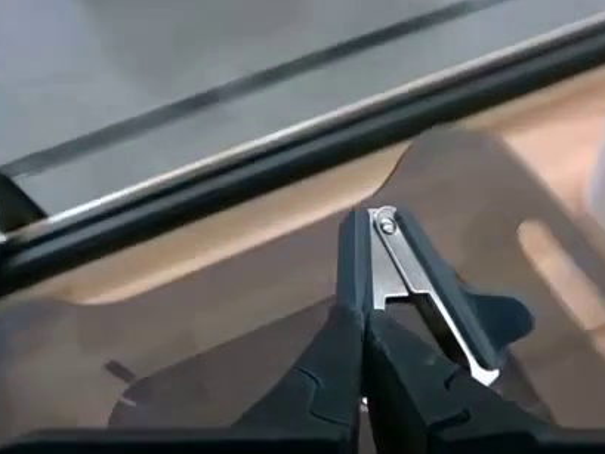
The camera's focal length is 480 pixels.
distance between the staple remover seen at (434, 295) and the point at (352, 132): 16cm.
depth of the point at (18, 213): 27cm.
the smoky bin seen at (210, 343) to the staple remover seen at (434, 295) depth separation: 9cm.
